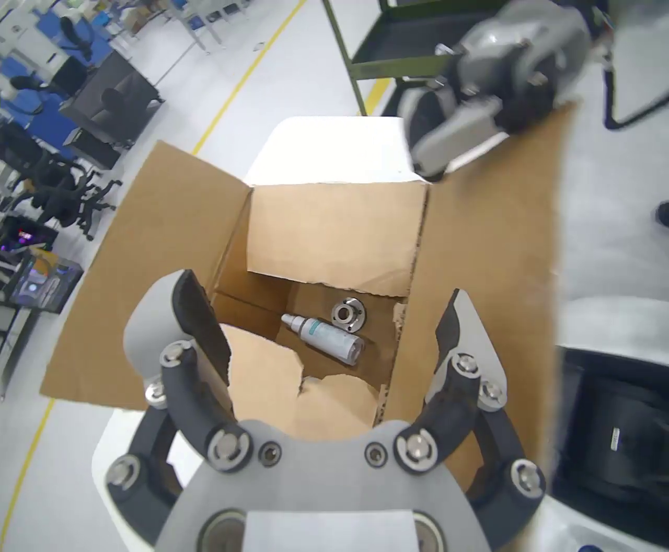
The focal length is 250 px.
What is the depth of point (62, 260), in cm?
217.9
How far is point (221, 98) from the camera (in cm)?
234.5
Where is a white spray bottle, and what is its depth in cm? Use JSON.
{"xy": [324, 334], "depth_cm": 36.3}
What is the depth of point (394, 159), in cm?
46.7
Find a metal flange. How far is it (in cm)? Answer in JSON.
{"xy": [347, 314], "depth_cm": 38.3}
